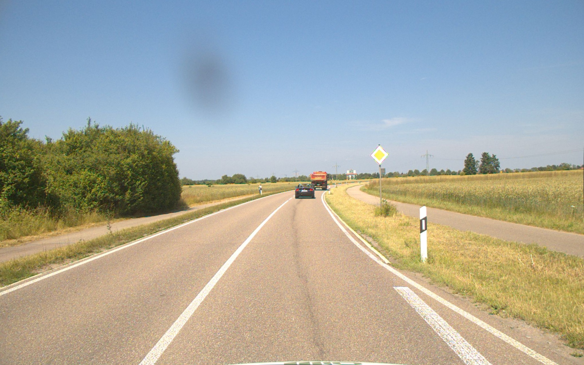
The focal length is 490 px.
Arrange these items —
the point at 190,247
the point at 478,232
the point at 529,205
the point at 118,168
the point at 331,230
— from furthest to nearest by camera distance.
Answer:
the point at 118,168 → the point at 529,205 → the point at 331,230 → the point at 478,232 → the point at 190,247

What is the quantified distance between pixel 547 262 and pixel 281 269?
517 cm

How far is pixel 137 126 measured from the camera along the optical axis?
110ft

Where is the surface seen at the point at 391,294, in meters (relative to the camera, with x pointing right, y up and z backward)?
(1.31, -1.53, -6.82)

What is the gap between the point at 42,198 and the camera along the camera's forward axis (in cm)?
2502

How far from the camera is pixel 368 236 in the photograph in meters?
14.3

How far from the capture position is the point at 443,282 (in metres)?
7.66

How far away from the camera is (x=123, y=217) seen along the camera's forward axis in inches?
1191

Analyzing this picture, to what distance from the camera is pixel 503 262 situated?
33.0 ft

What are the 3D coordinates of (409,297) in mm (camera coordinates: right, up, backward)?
(1537, -1531, -6721)

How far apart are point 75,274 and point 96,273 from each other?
1.18 feet

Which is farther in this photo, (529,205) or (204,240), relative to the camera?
(529,205)

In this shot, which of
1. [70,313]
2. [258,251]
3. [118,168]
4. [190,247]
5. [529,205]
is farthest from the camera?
[118,168]

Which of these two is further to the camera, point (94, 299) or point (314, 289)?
point (314, 289)

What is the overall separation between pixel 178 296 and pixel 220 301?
66 centimetres

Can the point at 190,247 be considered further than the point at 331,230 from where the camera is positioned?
No

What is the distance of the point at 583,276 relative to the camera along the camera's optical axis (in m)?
8.22

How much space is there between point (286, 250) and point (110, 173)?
21540 mm

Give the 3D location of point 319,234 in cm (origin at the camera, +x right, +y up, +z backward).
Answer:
(67, -155, -1464)

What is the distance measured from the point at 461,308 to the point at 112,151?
2799cm

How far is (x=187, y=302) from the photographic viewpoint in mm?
6350

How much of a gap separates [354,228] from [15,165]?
53.4ft

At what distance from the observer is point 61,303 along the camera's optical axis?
626cm
